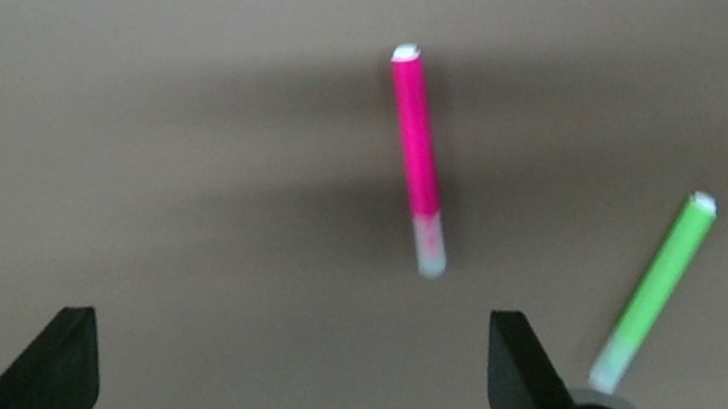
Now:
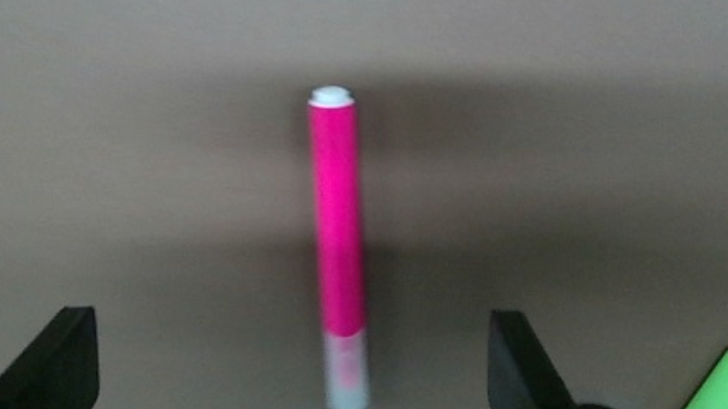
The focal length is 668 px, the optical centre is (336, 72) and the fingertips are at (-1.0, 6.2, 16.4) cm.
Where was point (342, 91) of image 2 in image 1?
[412, 48]
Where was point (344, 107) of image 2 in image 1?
[416, 60]
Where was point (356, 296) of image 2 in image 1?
[434, 189]
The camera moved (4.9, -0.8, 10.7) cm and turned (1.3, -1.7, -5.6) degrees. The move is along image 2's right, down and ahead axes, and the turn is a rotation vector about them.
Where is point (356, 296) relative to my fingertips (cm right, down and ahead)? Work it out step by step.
In image 1: (434, 189)
Lens distortion: small
Corrected for the turn = (434, 189) rotated by (-1.3, 1.7, 5.6) degrees = (442, 215)
Shift in x = 442 - 356 = 86 px
Pixels from centre = 442 - 336 = 106 px
Depth = (focal length * move right - pixels from centre * move ahead) / shift = (668 * 4.9 - 106 * 10.7) / 86 = (3273.2 - 1134.2) / 86 = 2139 / 86 = 24.9 cm
Right of the camera = (x - centre x) * depth / focal length = (356 - 336) * 24.9 / 668 = 0.7 cm
Down from the camera = (y - centre y) * depth / focal length = (296 - 72) * 24.9 / 668 = 8.3 cm
From the fingertips = (right, down, depth) - fingertips = (0.7, 8.3, 24.9) - (-1.0, 6.2, 16.4) = (1.7, 2.1, 8.5) cm
Is that point where the fingertips would close? no
